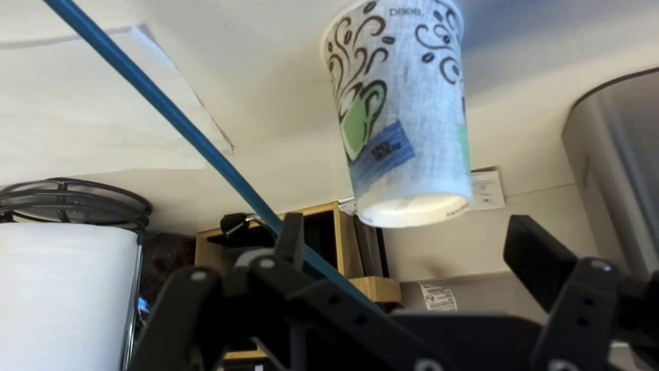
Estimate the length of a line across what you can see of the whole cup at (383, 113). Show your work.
True size ≈ 7.3 cm
Edges: (338, 116), (465, 109)
Apparent size = √((465 - 338)² + (116 - 109)²) = 127 px
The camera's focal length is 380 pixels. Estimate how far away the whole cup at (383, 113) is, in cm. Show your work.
Depth = focal length · true size / apparent size = 380 · 7.3 / 127 = 21.8 cm
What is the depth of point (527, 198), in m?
0.530
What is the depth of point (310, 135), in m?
0.352
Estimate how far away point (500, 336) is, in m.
0.088
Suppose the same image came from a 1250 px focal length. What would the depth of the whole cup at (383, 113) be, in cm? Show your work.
Depth = focal length · true size / apparent size = 1250 · 7.3 / 127 = 71.9 cm
